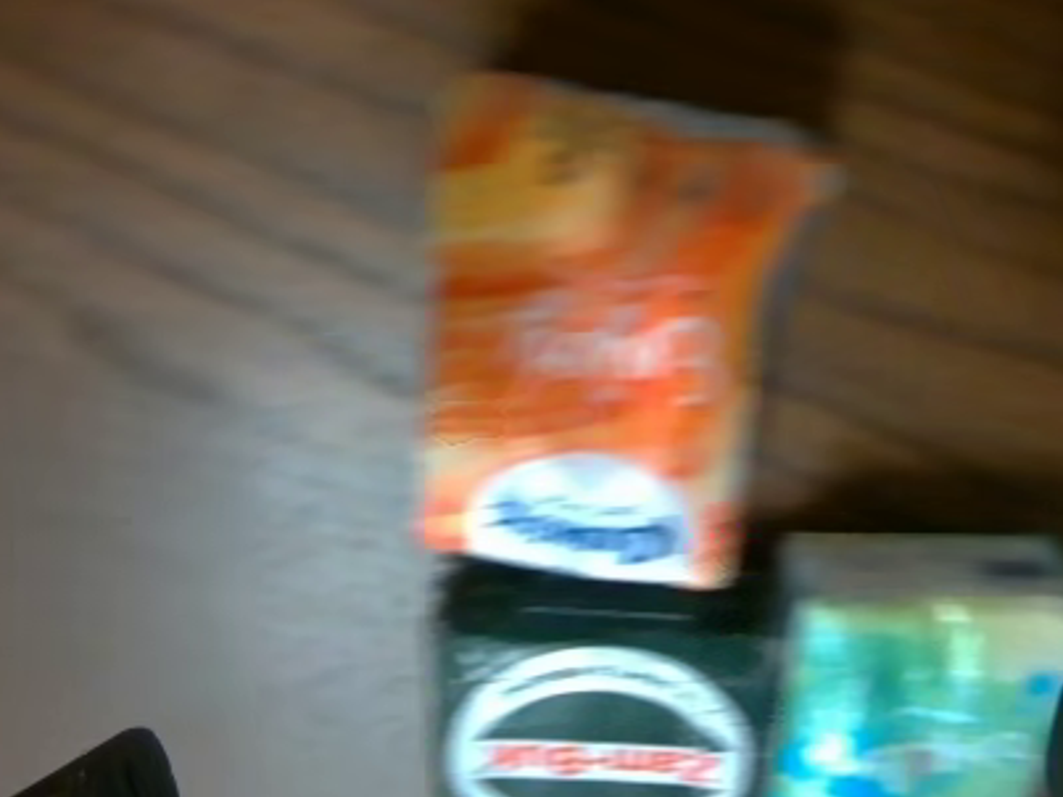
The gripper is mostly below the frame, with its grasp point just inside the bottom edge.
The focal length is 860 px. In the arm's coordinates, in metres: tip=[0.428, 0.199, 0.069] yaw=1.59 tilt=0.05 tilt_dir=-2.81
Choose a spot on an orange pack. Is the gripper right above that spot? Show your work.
Orange pack: at (626, 204)
Going straight down, the gripper lands at: (591, 571)
Offset right in the picture: about 0.005 m
Offset up in the picture: about 0.058 m
Picture right, in the arm's axes = (cos(yaw), sin(yaw)) = (cos(1.59), sin(1.59)) = (-0.019, 1.000)
Picture up, in the arm's axes = (-sin(yaw), cos(yaw)) = (-1.000, -0.019)
Move = offset right * picture right + offset up * picture up = 0.005 * (-0.019, 1.000) + 0.058 * (-1.000, -0.019) = (-0.058, 0.004) m
Target = tip + move = (0.428, 0.199) + (-0.058, 0.004) = (0.370, 0.203) m
Length of the move = sqrt((-0.058)^2 + 0.004^2) = 0.058 m
Lined up (within 0.02 m)? 0.058 >= 0.02, so no
